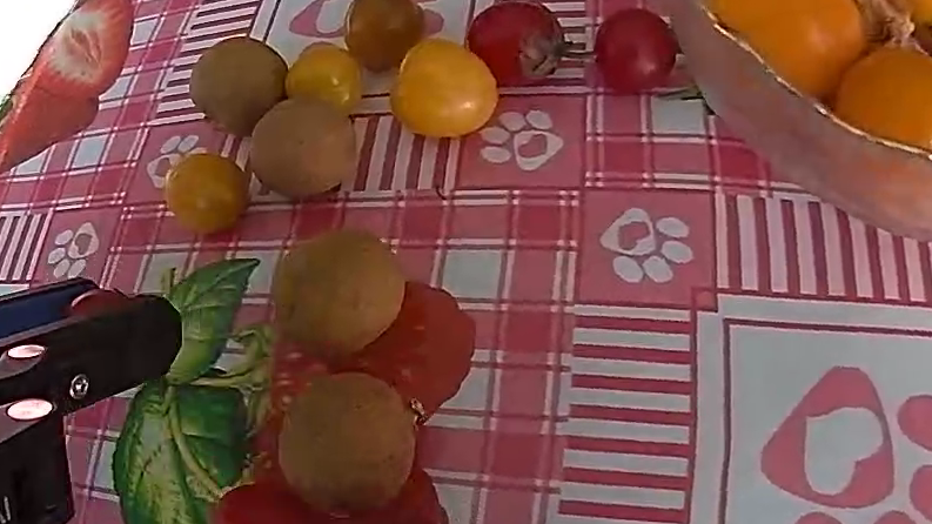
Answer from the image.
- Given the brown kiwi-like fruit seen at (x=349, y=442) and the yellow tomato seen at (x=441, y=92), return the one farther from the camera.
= yellow tomato
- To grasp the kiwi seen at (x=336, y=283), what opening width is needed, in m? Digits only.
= 0.029
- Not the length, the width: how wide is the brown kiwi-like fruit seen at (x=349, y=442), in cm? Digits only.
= 2.6
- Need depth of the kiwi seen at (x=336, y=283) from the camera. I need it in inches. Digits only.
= 5.5
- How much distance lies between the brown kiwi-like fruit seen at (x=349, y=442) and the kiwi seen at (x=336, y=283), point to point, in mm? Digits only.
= 31
